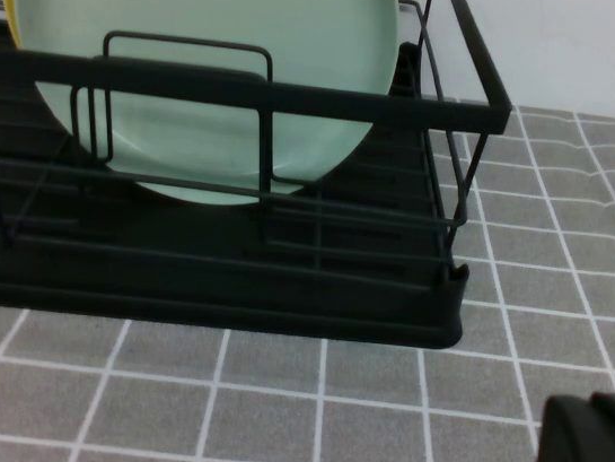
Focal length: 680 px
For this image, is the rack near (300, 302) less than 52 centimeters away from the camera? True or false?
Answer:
true
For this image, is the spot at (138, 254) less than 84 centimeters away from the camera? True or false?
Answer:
true
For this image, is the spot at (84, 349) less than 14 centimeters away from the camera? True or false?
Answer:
false
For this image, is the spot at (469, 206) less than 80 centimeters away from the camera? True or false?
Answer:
true
